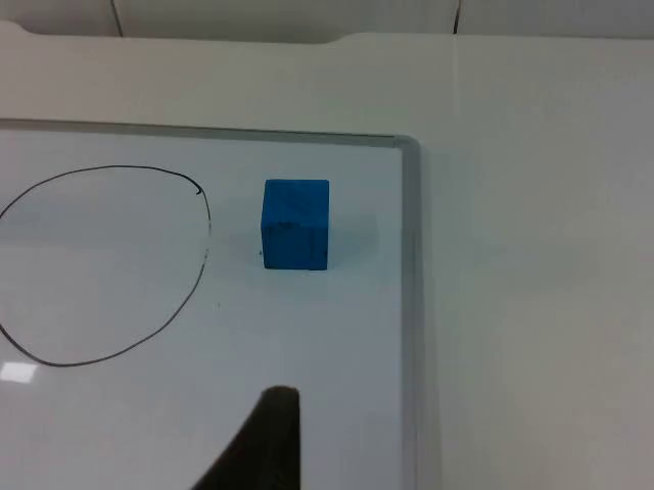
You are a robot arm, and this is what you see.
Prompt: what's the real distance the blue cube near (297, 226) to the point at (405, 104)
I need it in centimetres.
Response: 24.7 cm.

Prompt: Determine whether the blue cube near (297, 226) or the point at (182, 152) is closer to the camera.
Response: The blue cube near (297, 226).

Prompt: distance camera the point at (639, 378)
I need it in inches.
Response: 16.3 in.

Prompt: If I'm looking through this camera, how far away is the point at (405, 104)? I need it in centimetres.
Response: 62.2 cm.

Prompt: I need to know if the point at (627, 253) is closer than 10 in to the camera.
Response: No.

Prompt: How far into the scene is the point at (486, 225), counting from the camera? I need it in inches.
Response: 20.1 in.

